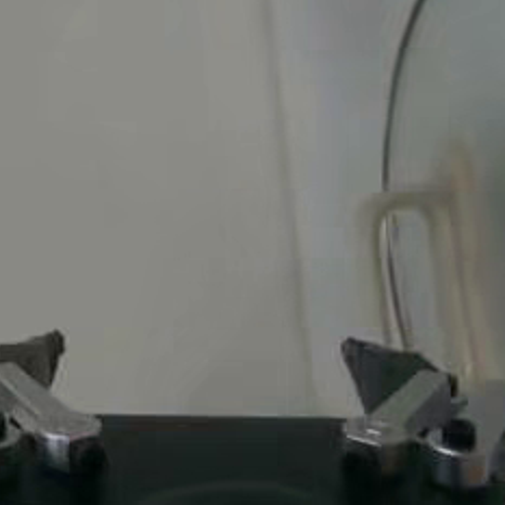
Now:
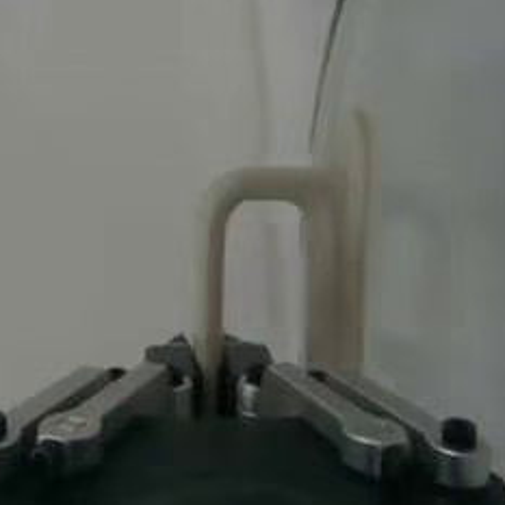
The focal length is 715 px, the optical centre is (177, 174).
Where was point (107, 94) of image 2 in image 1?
[137, 150]
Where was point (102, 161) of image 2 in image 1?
[134, 209]
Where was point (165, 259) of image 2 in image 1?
[190, 294]
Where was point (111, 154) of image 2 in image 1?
[141, 203]
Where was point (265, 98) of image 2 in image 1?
[275, 151]
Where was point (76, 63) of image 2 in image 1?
[110, 124]
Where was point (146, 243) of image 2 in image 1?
[173, 281]
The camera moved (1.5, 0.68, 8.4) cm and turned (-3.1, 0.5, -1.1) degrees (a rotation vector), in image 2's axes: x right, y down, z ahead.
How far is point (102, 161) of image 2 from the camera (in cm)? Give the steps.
Same point in image 1: (134, 209)
Lens distortion: small
Without the rotation = (134, 209) rotated by (3.1, -0.5, 1.1) degrees = (127, 169)
Disparity in x = 127 - 102 = 25 px
Pixels from centre = 127 - 177 = -50 px
Depth = (focal length * move right - pixels from centre * move ahead) / disparity = (715 * 1.5 - (-50) * 8.4) / 25 = (1072.5 - (-420)) / 25 = 1492.5 / 25 = 59.7 cm
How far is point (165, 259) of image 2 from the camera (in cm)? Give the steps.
Same point in image 1: (190, 294)
Lens distortion: small
Without the rotation = (190, 294) rotated by (3.1, -0.5, 1.1) degrees = (182, 255)
Disparity in x = 182 - 165 = 17 px
Pixels from centre = 182 - 177 = 5 px
Depth = (focal length * move right - pixels from centre * move ahead) / disparity = (715 * 1.5 - 5 * 8.4) / 17 = (1072.5 - 42) / 17 = 1030.5 / 17 = 60.6 cm
